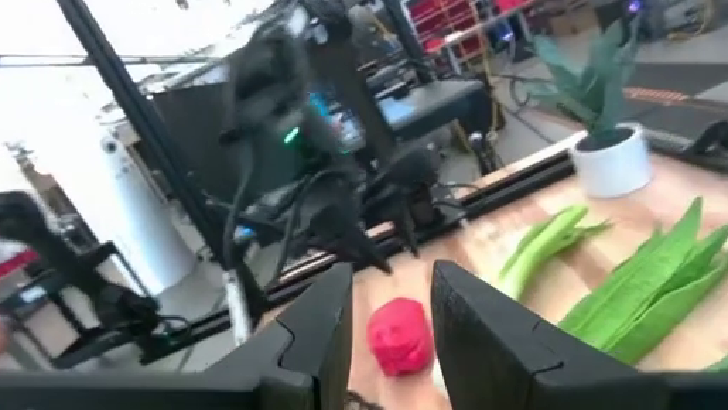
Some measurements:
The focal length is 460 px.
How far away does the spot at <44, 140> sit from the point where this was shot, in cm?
387.9cm
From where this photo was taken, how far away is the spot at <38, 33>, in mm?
3554mm
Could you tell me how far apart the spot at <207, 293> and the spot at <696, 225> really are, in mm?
4272mm
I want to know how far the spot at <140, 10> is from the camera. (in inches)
158.8in
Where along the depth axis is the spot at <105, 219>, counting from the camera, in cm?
431.7cm
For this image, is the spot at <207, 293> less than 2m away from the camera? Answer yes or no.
no
